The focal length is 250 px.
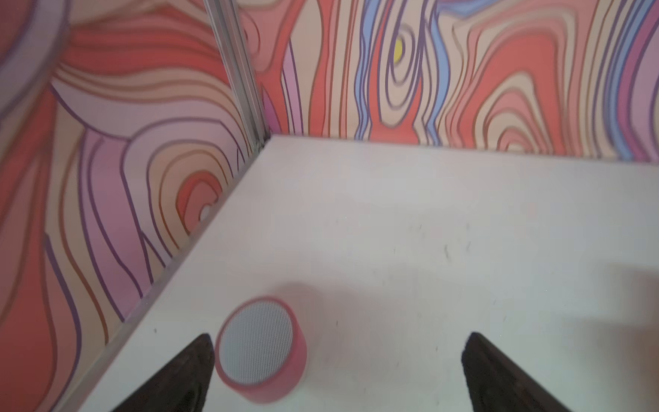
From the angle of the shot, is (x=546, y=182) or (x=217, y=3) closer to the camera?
(x=546, y=182)

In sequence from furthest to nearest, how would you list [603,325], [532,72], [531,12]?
[532,72], [531,12], [603,325]

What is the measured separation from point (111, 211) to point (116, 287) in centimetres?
8.5

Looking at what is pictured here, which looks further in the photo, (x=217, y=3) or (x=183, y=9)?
(x=217, y=3)

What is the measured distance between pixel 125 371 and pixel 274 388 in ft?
0.525

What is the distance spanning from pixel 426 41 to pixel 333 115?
0.188 m

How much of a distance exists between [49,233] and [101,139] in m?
0.097

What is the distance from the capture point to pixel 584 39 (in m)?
0.329

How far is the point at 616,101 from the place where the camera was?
359 millimetres

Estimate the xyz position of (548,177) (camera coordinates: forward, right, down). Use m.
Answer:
(0.359, 0.323, -0.038)

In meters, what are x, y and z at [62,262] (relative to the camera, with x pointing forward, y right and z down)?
(0.252, -0.260, 0.052)

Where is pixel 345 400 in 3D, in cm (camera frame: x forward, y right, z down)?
(20.4, 1.3, 14.9)

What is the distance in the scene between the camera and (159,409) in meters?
0.072

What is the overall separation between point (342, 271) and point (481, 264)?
0.507ft

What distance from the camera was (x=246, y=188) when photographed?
397mm

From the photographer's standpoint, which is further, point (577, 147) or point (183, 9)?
point (577, 147)

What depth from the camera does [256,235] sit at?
33.0cm

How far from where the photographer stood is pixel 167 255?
0.365m

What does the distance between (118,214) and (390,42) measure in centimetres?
42.8

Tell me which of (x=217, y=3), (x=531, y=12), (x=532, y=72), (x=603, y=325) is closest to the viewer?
(x=603, y=325)

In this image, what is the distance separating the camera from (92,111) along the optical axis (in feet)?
0.858

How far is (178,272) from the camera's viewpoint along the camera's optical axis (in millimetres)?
302

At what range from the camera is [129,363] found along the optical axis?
23.8cm
